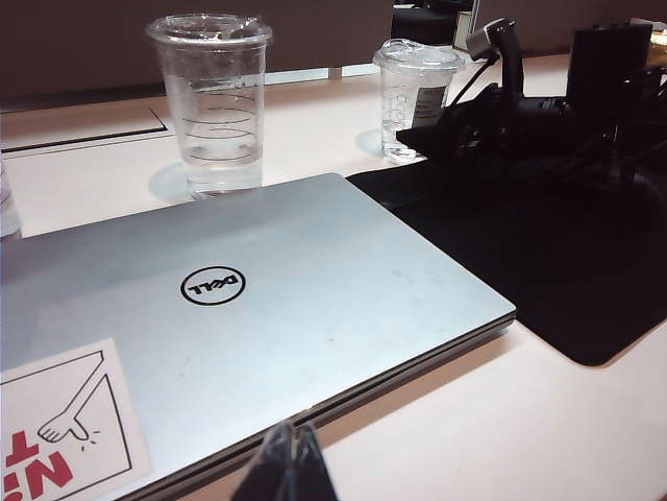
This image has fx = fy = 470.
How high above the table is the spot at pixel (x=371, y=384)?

1.7 centimetres.

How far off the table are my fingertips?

13.3 centimetres.

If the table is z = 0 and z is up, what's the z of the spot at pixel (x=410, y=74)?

9.7 centimetres.

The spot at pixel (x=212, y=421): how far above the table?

2.1 centimetres.

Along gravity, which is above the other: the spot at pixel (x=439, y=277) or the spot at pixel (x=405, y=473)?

The spot at pixel (x=439, y=277).

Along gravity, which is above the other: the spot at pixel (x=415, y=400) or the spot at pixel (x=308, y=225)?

The spot at pixel (x=308, y=225).

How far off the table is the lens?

21.8 centimetres.

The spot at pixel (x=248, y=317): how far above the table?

2.1 centimetres.

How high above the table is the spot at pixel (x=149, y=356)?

2.1 centimetres.

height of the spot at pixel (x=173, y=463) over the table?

2.1 centimetres.

